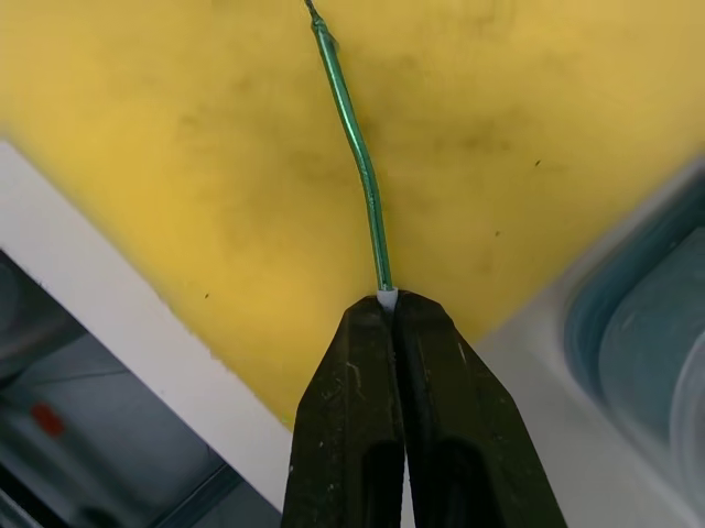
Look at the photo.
So how far away from us is pixel column 377, row 298 in this picture in inches? Roughly is fine. Number only.
4
what is distance of pixel column 589, row 189 to the camera
(Unit: inches) Roughly is fine. Number only.
4
how far between pixel column 589, row 189 and pixel column 377, row 298
(Unit: inches) Roughly is fine. Number only.
2
Please compute the straight-line distance between pixel column 371, row 315 and pixel column 560, row 187. (Unit: inches) Roughly is fine. Number only.
2
how far away is pixel column 680, row 24 from the camera in this shot
(Unit: inches) Roughly is fine. Number only.
4
